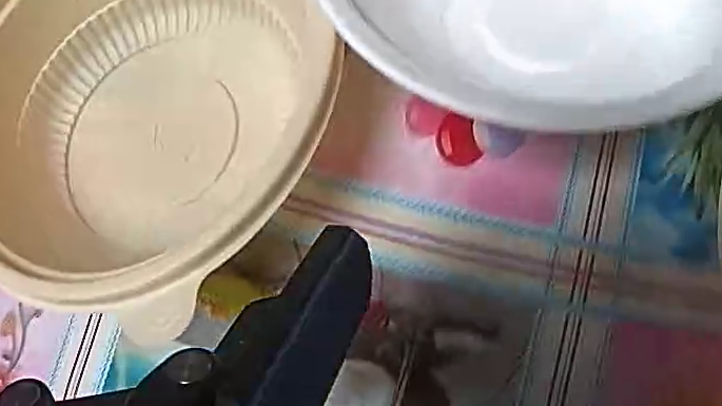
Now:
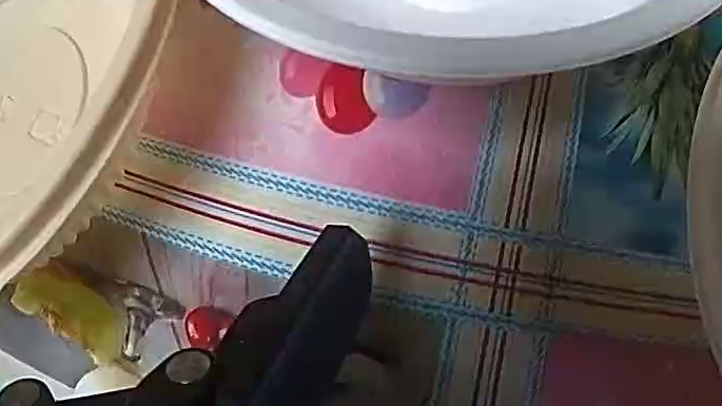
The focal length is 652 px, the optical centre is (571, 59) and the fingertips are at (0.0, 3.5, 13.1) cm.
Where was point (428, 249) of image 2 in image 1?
[523, 254]
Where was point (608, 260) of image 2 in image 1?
[659, 266]
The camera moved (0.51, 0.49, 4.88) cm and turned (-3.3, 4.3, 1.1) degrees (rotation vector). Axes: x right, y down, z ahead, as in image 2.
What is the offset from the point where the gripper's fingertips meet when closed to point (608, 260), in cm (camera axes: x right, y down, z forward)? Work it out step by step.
Match in image 1: (659, 266)
Lens distortion: too large to triangulate
Depth by eye ~ 14.4 cm
Right of the camera ~ 0.8 cm
Down from the camera ~ 4.6 cm
From the fingertips = (right, down, depth) - fingertips = (0.8, 4.6, 14.4) - (0.0, 3.5, 13.1) = (0.8, 1.1, 1.3) cm
Would the fingertips close on that exact spot? maybe
